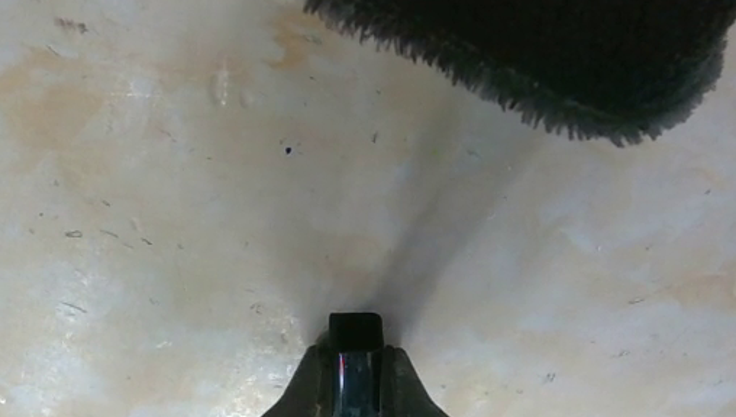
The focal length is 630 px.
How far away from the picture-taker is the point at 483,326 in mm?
155

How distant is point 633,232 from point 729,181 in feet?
0.073

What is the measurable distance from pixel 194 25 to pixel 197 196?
34 millimetres

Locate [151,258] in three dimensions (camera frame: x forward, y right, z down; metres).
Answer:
(0.135, -0.047, 0.011)

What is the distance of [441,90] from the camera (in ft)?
0.395

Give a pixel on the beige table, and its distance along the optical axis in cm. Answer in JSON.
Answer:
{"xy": [21, 201], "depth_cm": 12.5}

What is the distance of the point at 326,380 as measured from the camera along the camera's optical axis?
0.130 m

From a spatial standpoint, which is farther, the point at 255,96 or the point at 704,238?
the point at 704,238

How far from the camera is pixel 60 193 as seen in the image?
12.4 cm

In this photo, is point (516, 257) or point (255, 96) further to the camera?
point (516, 257)

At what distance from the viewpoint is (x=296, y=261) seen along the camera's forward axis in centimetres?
13.9

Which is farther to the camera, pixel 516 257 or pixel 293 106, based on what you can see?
pixel 516 257

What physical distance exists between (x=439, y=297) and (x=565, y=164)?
0.042m

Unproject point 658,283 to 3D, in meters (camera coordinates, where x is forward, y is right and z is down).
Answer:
(0.152, 0.070, 0.018)

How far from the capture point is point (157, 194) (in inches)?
4.99

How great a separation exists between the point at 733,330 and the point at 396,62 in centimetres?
11.8

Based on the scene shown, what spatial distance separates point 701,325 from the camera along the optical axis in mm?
161

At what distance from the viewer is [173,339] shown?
0.486 ft
